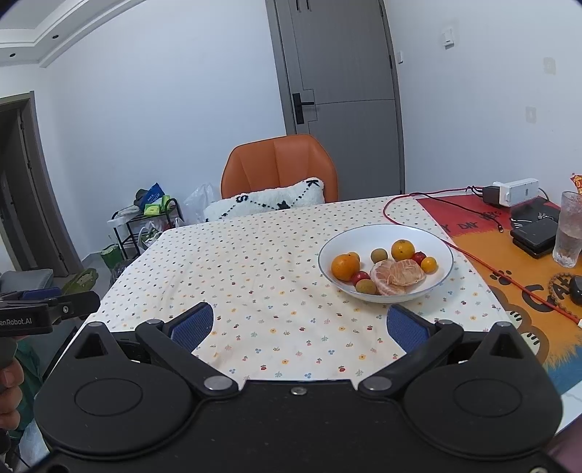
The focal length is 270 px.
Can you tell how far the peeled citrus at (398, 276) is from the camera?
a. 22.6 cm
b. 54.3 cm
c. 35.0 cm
c

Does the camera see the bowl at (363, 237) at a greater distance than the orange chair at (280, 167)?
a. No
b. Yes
a

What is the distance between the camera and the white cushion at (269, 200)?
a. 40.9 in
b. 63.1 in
a

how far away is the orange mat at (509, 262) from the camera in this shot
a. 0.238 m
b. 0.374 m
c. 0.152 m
b

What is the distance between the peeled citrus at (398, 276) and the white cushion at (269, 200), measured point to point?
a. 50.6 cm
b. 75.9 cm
b

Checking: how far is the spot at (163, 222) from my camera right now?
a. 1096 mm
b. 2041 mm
b

